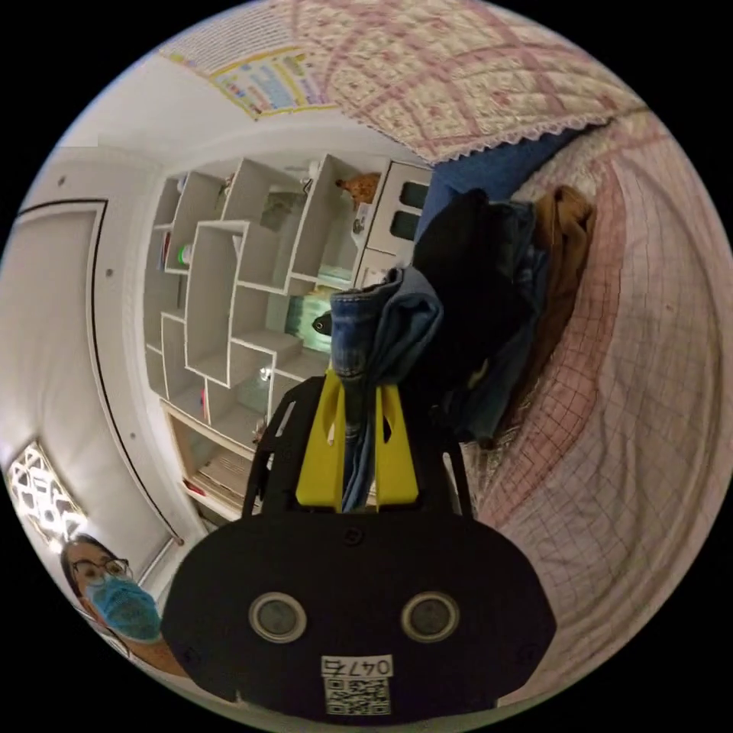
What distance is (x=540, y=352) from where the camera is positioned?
0.276 meters
